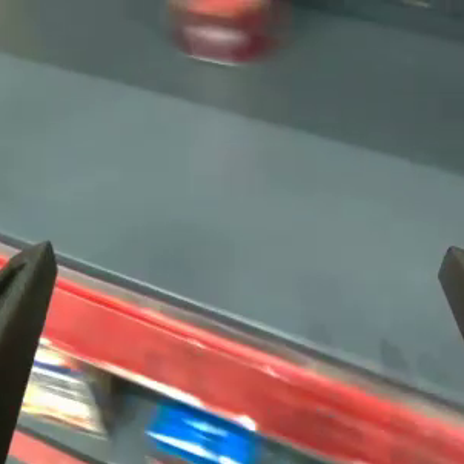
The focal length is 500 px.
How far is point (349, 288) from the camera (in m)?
0.261
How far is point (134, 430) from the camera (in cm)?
57.7
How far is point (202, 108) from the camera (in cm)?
34.5
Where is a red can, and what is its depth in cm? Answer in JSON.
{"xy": [223, 28], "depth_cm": 35.7}
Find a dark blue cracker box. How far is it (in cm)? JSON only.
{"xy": [203, 458], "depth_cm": 44.4}
